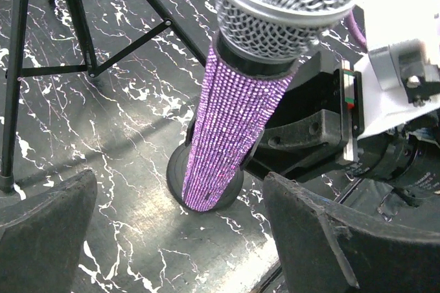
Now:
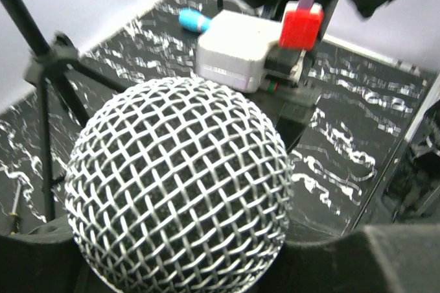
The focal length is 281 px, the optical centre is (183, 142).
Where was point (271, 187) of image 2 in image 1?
moved
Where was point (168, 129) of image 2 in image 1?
moved
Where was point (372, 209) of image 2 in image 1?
[364, 188]
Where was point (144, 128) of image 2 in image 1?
moved
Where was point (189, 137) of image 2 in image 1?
moved
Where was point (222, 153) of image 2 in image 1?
moved
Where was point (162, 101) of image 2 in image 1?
moved
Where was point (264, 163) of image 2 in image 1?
moved
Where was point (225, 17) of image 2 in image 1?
moved
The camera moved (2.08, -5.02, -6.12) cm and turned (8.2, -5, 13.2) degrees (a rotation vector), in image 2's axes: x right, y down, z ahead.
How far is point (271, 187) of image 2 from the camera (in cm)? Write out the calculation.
In image 1: it moved, so can't triangulate
Depth ≈ 6.0 cm
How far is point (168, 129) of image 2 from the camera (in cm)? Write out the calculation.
In image 1: it moved, so can't triangulate
Depth ≈ 6.0 cm
